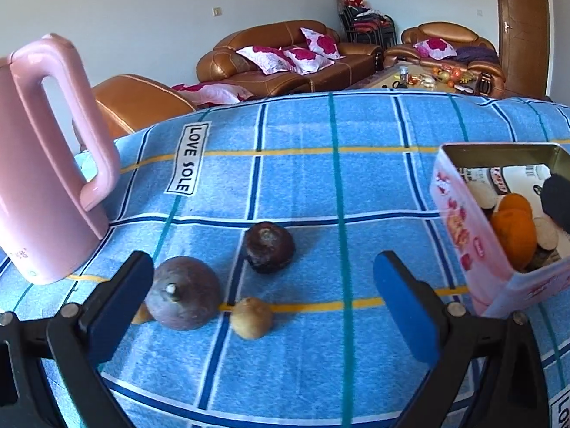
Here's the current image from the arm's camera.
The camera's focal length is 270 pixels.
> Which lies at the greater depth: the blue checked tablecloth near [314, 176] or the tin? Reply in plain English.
The more distant is the blue checked tablecloth.
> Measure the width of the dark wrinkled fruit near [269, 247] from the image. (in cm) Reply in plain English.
Around 3.6 cm across.
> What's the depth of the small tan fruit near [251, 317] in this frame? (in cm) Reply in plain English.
Around 13.7 cm.
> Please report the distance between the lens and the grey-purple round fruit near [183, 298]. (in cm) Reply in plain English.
13.2 cm.
